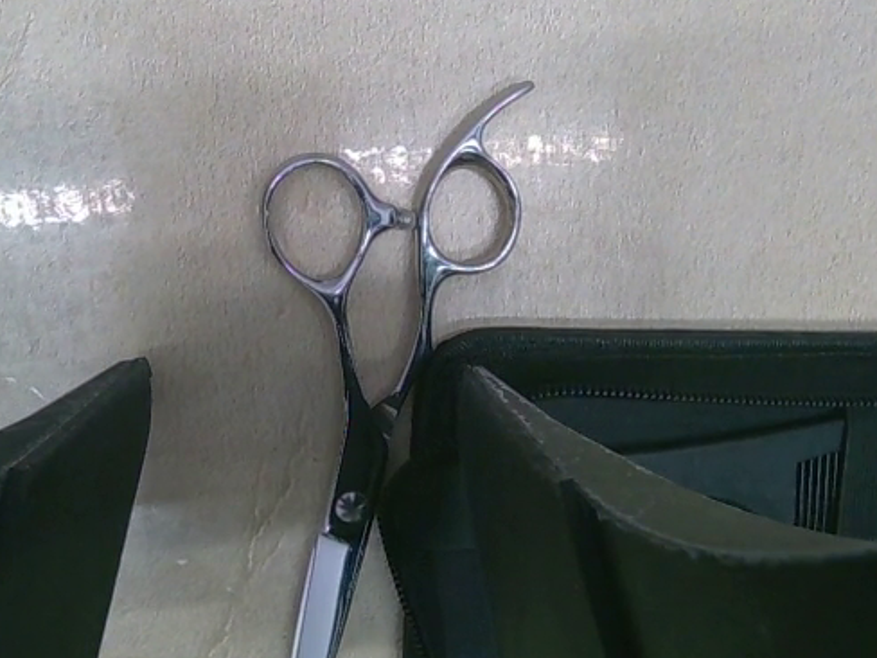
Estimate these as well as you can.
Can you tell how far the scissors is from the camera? 156 millimetres
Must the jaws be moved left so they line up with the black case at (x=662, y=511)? no
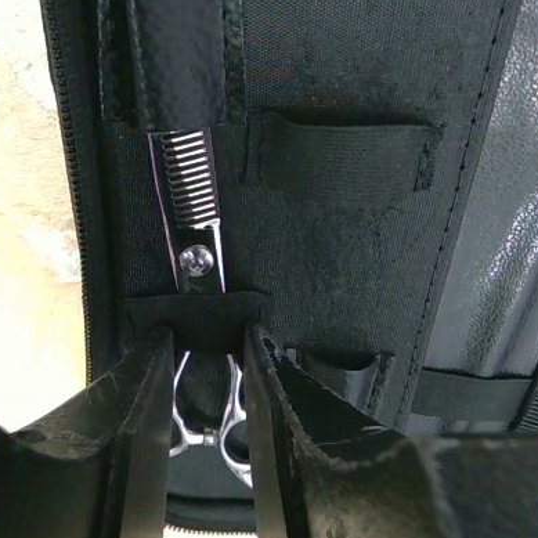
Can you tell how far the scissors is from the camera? 116 millimetres
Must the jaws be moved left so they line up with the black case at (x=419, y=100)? no
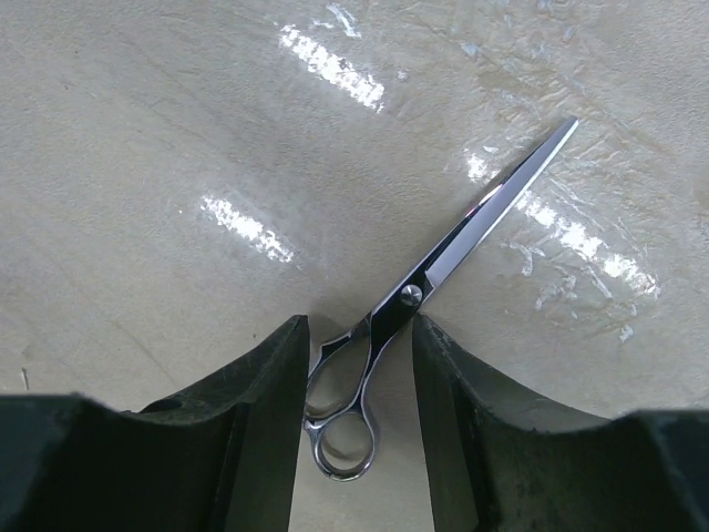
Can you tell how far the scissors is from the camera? 153 millimetres
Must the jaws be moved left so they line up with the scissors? no
